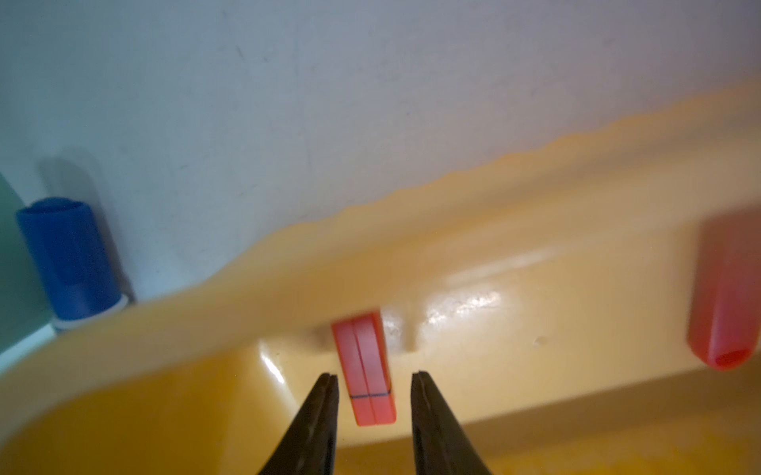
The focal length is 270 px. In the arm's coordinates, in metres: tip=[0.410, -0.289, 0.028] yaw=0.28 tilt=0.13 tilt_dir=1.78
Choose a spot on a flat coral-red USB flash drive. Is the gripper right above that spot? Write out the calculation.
Flat coral-red USB flash drive: at (367, 370)
Where the gripper would land: (378, 374)
Error right in the image ≈ -0.004 m
Error up in the image ≈ 0.002 m
Image right, in the arm's axes = (cos(yaw), sin(yaw)) = (cos(0.28), sin(0.28)) = (0.961, 0.276)
Image up, in the arm's axes = (-sin(yaw), cos(yaw)) = (-0.276, 0.961)
Move = error right × image right + error up × image up = -0.004 × (0.961, 0.276) + 0.002 × (-0.276, 0.961) = (-0.004, 0.001) m
New position = tip + move = (0.410, -0.289) + (-0.004, 0.001) = (0.406, -0.288) m
Distance to move = √((-0.004)² + 0.001²) = 0.004 m
Lined up (within 0.02 m)? 0.004 < 0.02, so yes
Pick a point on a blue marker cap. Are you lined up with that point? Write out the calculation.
Blue marker cap: at (70, 259)
Where the gripper would land: (378, 374)
Error right in the image ≈ -0.093 m
Error up in the image ≈ 0.045 m
Image right, in the arm's axes = (cos(yaw), sin(yaw)) = (cos(0.28), sin(0.28)) = (0.961, 0.276)
Image up, in the arm's axes = (-sin(yaw), cos(yaw)) = (-0.276, 0.961)
Move = error right × image right + error up × image up = -0.093 × (0.961, 0.276) + 0.045 × (-0.276, 0.961) = (-0.102, 0.018) m
New position = tip + move = (0.410, -0.289) + (-0.102, 0.018) = (0.308, -0.271) m
Distance to move = √((-0.102)² + 0.018²) = 0.104 m
Lined up (within 0.02 m)? 0.104 ≥ 0.02, so no
